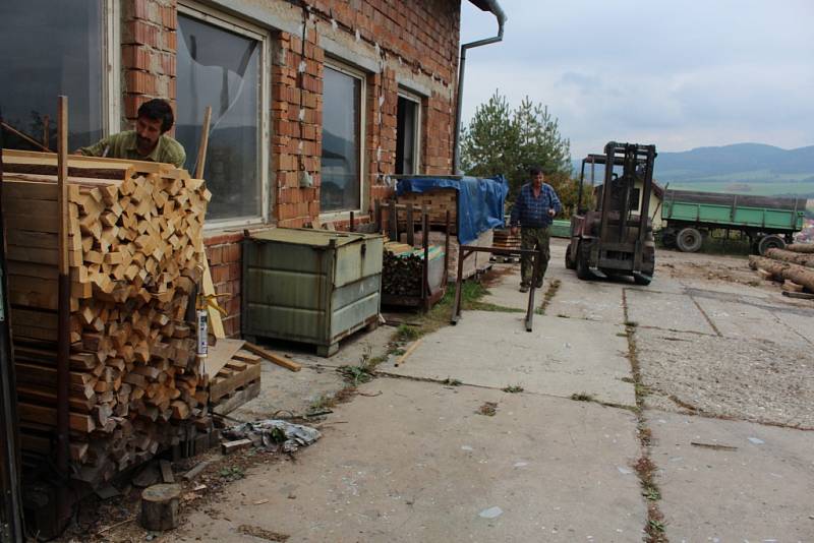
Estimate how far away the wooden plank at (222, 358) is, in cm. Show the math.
Edges: (243, 340), (208, 376)
True span ~ 32.7 cm
Apparent span = sqrt((243 - 208)**2 + (376 - 340)**2) = 50 px
Focal length ~ 660 px
Distance from the camera = focal length * true span / apparent span = 660 * 32.7 / 50 = 431.6 cm
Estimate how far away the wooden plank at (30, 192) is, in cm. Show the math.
Edges: (2, 189), (58, 191)
True span ~ 23.4 cm
Apparent span = sqrt((58 - 2)**2 + (191 - 189)**2) = 56 px
Distance from the camera = focal length * true span / apparent span = 660 * 23.4 / 56 = 275.8 cm
